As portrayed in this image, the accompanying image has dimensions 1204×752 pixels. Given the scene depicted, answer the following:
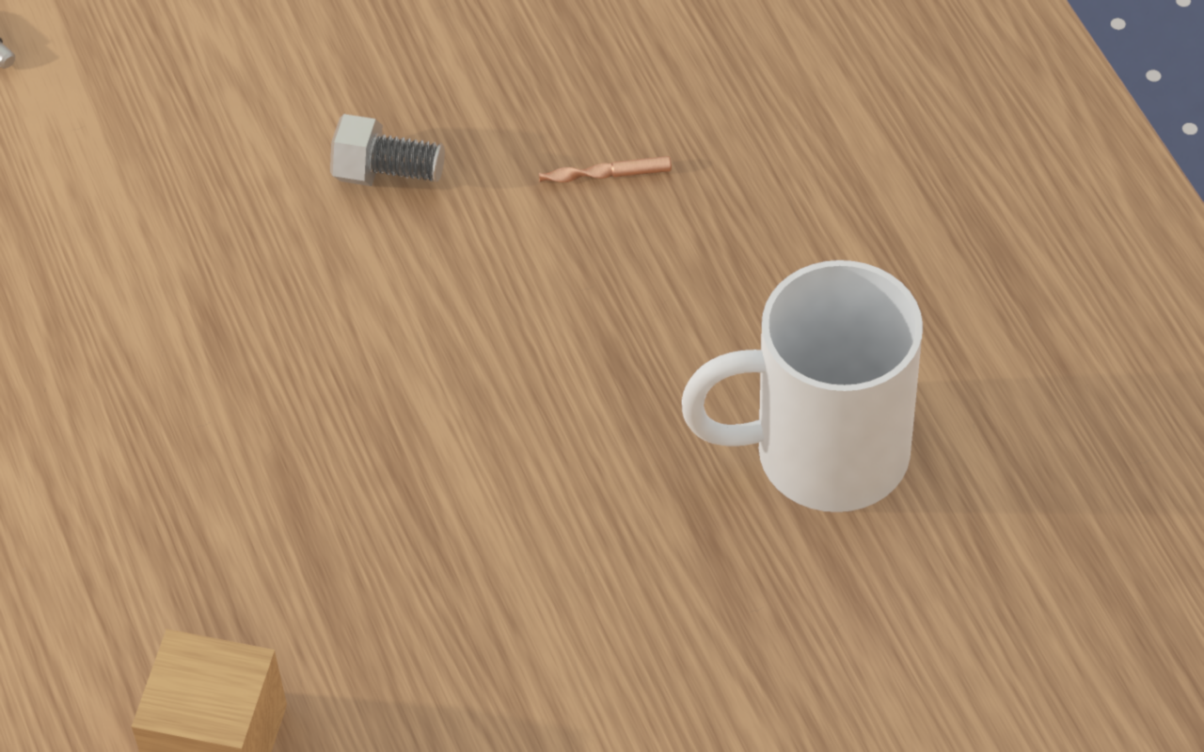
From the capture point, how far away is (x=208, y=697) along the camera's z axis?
1.353 meters

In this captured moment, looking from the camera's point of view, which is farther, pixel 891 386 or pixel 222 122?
pixel 222 122

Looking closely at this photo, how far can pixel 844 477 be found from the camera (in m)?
1.431

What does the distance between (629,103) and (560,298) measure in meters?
0.126

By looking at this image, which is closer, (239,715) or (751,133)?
(239,715)

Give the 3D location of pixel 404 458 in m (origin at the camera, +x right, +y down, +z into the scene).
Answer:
(-0.092, 0.039, 1.478)

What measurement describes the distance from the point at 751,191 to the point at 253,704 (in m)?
0.385

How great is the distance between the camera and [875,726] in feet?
4.565

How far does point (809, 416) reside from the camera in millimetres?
1396

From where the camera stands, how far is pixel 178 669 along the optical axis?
136.1 centimetres

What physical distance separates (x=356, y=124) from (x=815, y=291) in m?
0.267

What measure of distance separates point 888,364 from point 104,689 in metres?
0.386

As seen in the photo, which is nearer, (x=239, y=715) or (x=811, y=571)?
(x=239, y=715)

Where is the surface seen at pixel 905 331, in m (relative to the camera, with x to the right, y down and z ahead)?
(0.136, -0.020, 1.419)

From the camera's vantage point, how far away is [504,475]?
1472mm

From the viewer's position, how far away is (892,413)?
1402 mm

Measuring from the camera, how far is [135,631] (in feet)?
4.689

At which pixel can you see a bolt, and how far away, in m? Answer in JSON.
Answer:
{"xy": [380, 153], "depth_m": 1.555}
